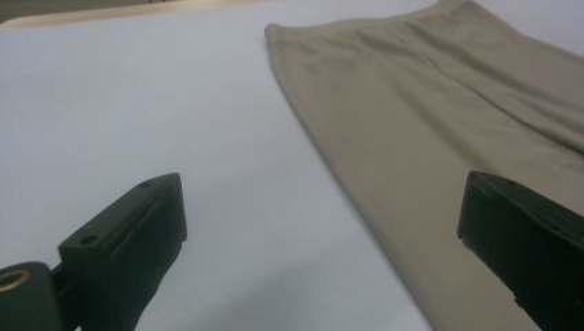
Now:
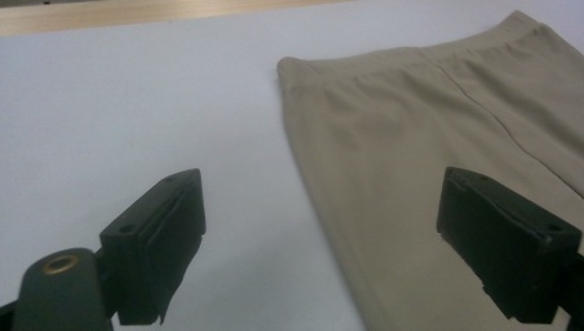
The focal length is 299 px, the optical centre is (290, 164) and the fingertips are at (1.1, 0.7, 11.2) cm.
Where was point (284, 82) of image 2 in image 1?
[270, 40]
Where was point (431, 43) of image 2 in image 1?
[382, 16]
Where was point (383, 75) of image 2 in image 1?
[343, 33]
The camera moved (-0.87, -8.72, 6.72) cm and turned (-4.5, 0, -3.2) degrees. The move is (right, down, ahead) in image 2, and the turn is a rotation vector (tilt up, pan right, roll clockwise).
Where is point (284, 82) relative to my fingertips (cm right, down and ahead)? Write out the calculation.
Match in image 1: (270, 40)
Lens distortion: small
Without the rotation = (270, 40) rotated by (4.5, 0, 3.2) degrees = (277, 11)
Shift in y = 11 − 82 = -71 px
Pixels from centre = 11 − 164 = -153 px
Depth = (focal length × move down − pixels from centre × move ahead) ÷ shift = (299 × (-8.72) − (-153) × 6.72) ÷ (-71) = (-2607.28 − (-1028.16)) ÷ (-71) = -1579.12 ÷ (-71) = 22.2 cm
Right of the camera = (x − centre x) × depth ÷ focal length = (284 − 290) × 22.2 ÷ 299 = -0.4 cm
Down from the camera = (y − centre y) × depth ÷ focal length = (82 − 164) × 22.2 ÷ 299 = -6.1 cm
From the fingertips = (right, down, depth) − fingertips = (-0.4, -6.1, 22.2) − (1.1, 0.7, 11.2) = (-1.5, -6.8, 11.0) cm
Between the fingers? no
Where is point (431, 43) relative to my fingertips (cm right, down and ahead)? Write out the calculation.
Match in image 1: (382, 16)
Lens distortion: small
Without the rotation = (382, 16) rotated by (4.5, 0, 3.2) degrees = (395, -9)
Shift in y = -9 − 43 = -52 px
Pixels from centre = -9 − 164 = -173 px
Depth = (focal length × move down − pixels from centre × move ahead) ÷ shift = (299 × (-8.72) − (-173) × 6.72) ÷ (-52) = (-2607.28 − (-1162.56)) ÷ (-52) = -1444.72 ÷ (-52) = 27.8 cm
Right of the camera ≈ 13.3 cm
Down from the camera ≈ -11.4 cm
From the fingertips = (right, down, depth) − fingertips = (13.3, -11.4, 27.8) − (1.1, 0.7, 11.2) = (12.2, -12.1, 16.6) cm
Between the fingers? no
